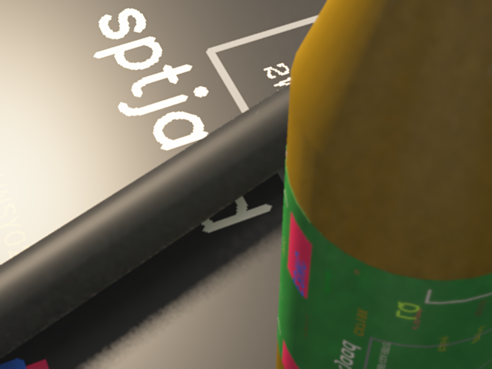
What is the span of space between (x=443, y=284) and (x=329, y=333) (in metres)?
0.04

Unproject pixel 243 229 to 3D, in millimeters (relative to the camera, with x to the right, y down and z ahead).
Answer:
(-1, 16, 335)

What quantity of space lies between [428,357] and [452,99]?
7.6cm

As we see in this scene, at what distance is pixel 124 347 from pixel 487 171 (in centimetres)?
17.2

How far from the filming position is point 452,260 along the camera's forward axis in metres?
0.18

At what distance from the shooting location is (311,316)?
21.9 cm

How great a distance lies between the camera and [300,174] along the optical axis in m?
0.19

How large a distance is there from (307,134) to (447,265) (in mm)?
37

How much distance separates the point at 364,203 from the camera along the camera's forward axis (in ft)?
0.57

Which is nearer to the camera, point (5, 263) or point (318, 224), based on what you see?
point (318, 224)

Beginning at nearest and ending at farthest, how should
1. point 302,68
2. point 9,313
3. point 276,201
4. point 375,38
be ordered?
1. point 375,38
2. point 302,68
3. point 9,313
4. point 276,201

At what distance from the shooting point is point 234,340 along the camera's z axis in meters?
0.31

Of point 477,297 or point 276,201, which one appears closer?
point 477,297

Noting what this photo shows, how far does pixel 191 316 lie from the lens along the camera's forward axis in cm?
31.3

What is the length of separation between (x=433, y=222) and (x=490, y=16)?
0.04 metres

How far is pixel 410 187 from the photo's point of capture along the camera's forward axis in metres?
0.17

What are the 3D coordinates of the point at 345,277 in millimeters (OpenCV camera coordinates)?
(21, 19, 197)

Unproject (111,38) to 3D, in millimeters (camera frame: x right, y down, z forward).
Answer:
(-56, -60, 395)

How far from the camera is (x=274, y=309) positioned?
315 millimetres

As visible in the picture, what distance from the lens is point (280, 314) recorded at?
0.806 ft

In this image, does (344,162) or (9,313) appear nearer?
(344,162)

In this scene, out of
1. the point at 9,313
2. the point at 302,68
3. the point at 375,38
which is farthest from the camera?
the point at 9,313
